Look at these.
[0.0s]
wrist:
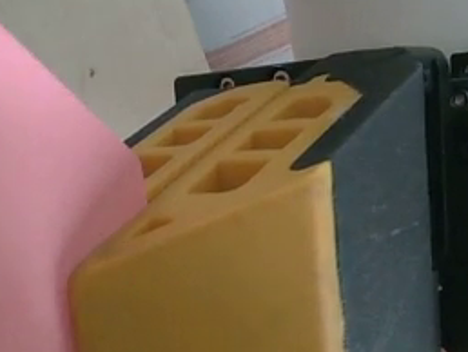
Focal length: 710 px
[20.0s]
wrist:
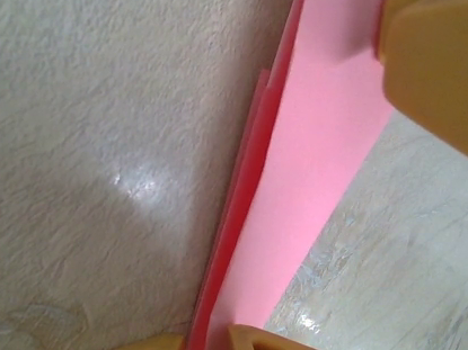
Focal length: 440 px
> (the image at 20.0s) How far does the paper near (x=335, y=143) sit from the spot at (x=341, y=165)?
0.8 centimetres.
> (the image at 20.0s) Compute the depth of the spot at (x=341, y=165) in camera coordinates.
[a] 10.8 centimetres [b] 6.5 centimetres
a
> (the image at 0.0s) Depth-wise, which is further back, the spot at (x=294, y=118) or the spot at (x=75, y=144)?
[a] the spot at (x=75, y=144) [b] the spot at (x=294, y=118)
b
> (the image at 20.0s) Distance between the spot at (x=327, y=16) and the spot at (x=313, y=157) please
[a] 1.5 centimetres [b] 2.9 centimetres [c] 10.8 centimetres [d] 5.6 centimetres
b
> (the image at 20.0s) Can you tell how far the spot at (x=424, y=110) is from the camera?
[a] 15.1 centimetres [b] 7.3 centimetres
b
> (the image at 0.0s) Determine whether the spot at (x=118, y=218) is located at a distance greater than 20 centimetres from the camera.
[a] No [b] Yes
a
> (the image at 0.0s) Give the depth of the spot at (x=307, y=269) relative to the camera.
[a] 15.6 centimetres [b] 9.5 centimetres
b
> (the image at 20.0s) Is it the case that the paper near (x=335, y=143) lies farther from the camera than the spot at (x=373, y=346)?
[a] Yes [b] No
b
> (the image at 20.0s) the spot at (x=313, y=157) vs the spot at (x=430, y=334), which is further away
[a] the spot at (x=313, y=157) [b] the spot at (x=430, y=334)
b
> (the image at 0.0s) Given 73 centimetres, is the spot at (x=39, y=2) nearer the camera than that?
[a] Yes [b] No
a
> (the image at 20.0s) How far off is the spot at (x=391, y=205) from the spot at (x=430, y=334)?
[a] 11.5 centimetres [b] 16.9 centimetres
a
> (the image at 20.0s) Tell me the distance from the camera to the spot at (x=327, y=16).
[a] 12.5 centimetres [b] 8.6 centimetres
b
